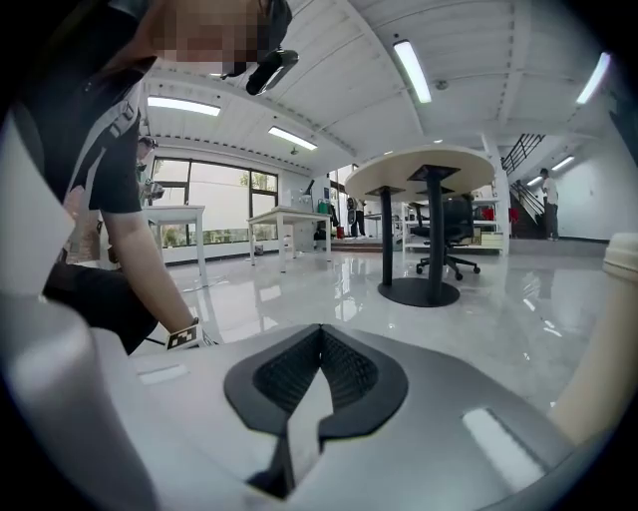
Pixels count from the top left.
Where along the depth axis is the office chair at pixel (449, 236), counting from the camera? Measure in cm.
105.5
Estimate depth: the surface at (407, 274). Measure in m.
1.338
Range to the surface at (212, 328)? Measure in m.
0.591
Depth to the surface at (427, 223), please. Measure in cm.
266.1
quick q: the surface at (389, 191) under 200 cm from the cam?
Yep
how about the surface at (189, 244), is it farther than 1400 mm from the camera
Yep
